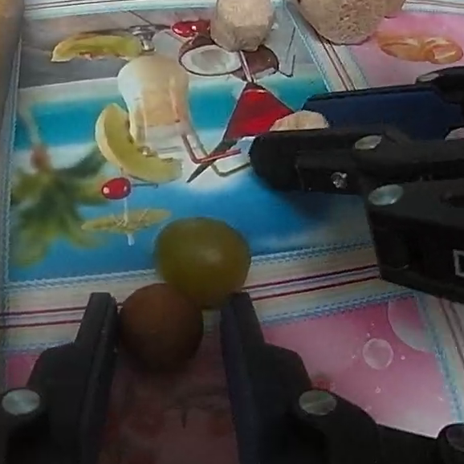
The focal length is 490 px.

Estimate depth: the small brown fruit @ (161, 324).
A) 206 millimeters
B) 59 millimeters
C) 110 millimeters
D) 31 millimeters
C) 110 millimeters
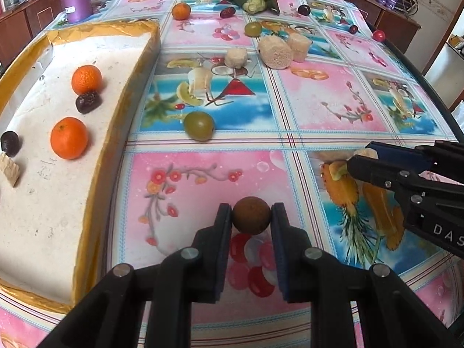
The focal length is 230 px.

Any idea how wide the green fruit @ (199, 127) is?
25 millimeters.
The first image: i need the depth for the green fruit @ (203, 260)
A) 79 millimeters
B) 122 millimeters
B) 122 millimeters
